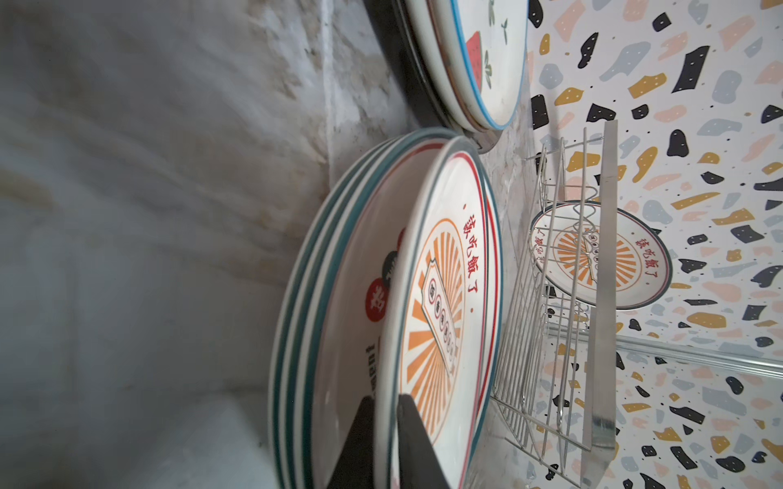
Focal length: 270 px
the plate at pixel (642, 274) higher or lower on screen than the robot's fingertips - higher
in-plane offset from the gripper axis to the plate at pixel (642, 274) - 33 cm right; 9 cm down
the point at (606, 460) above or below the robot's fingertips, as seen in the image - below
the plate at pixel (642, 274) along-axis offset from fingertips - 24 cm
